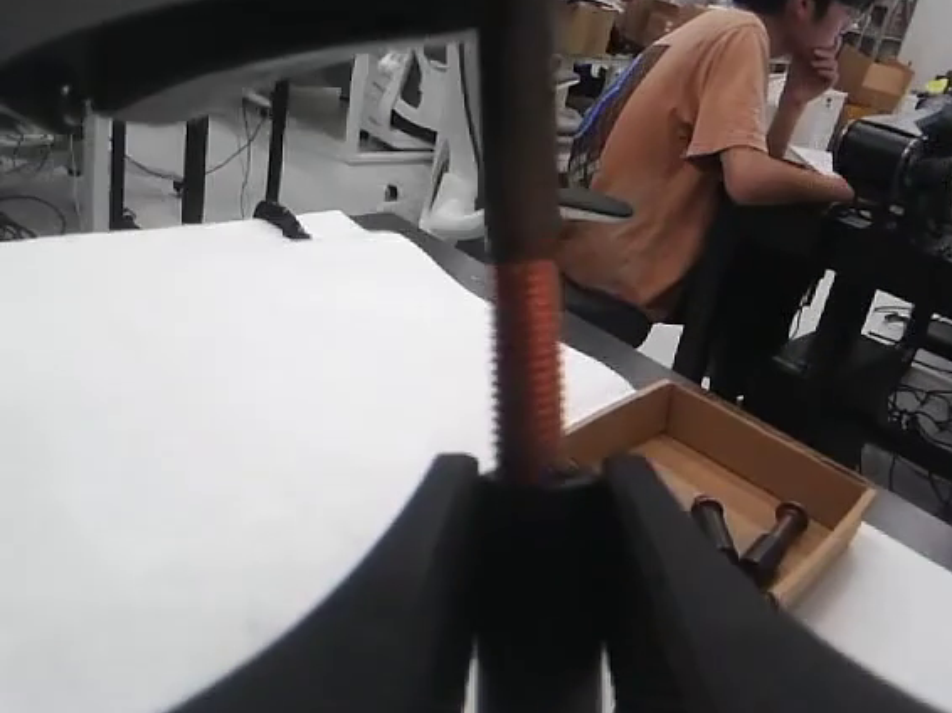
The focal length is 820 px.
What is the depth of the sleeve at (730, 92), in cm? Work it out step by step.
True span ≈ 12.2 cm
Edge pixels: (696, 91), (765, 93)
Apparent span = √((765 − 696)² + (93 − 91)²) = 69 px
Distance from the camera = focal length × true span ÷ apparent span = 820 × 12.2 ÷ 69 = 145.0 cm
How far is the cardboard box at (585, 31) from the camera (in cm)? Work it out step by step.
True span ≈ 20.8 cm
Edge pixels: (582, 56), (589, 3)
Apparent span = √((589 − 582)² + (56 − 3)²) = 53 px
Distance from the camera = focal length × true span ÷ apparent span = 820 × 20.8 ÷ 53 = 321.8 cm
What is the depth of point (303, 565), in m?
0.412
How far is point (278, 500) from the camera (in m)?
0.453
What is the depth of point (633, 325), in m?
1.672
